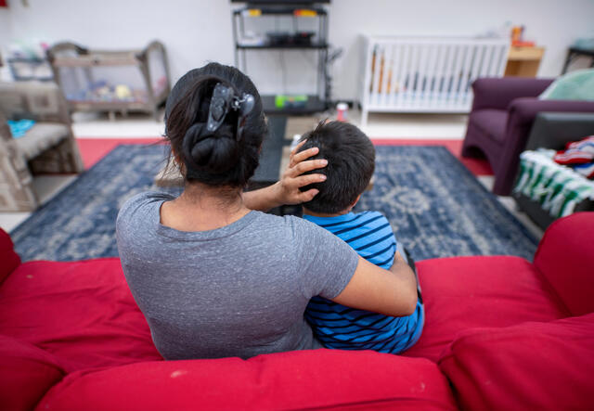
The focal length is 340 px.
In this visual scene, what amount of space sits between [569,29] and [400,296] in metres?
5.06

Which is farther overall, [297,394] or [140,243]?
[140,243]

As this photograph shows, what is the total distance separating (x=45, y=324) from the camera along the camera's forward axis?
3.08 ft

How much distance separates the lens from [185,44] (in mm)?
4145

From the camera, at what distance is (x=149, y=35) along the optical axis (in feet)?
13.4

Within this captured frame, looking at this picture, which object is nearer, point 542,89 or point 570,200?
point 570,200

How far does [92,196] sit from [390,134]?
2824 millimetres

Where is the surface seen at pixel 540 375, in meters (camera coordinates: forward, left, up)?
(0.42, -0.31, -0.21)

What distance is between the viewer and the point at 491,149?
2531 mm

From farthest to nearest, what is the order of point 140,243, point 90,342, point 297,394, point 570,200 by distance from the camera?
point 570,200, point 90,342, point 140,243, point 297,394

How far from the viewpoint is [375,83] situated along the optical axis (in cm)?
380

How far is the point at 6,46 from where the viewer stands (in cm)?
409

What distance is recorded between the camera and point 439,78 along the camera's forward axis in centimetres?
374

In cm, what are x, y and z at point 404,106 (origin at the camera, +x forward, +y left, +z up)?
(383, -122, 113)

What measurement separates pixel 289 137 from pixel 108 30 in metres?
3.21

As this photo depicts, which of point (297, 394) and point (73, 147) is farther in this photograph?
point (73, 147)

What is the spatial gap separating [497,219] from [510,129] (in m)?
0.62

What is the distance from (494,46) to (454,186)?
2127mm

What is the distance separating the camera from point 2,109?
251 centimetres

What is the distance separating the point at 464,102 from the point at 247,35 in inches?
102

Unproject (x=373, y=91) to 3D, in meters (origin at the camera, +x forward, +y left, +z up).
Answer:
(3.84, -0.87, 1.30)

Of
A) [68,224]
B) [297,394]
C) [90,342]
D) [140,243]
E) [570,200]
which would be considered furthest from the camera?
[68,224]

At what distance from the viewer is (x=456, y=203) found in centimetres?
231
